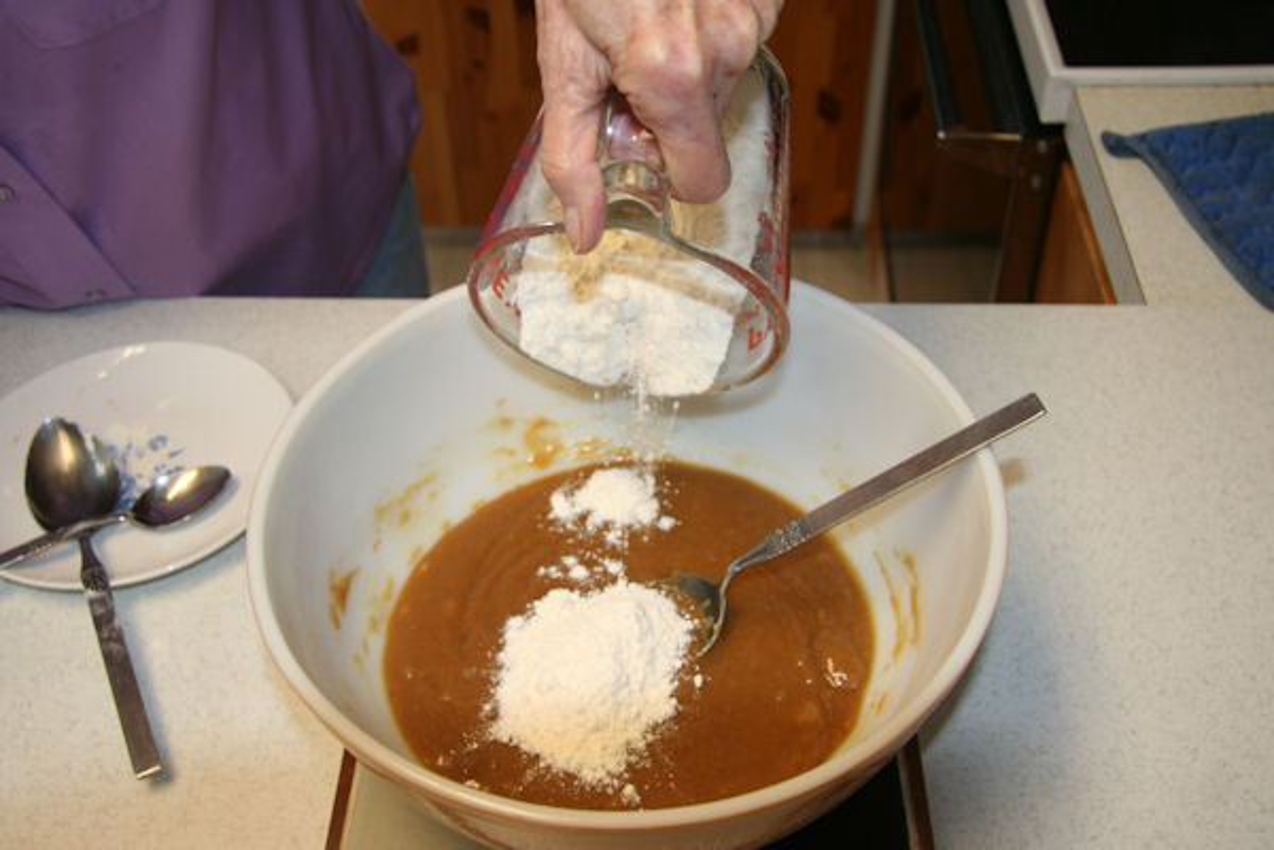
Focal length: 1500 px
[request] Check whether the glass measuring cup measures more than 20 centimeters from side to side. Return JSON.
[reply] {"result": false}
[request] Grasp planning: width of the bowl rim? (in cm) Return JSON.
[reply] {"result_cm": 23.5}
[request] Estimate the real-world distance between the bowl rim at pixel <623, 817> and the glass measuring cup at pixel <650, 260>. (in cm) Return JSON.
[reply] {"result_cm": 21.4}
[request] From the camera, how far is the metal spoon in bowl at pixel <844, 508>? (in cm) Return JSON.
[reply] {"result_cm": 58.8}
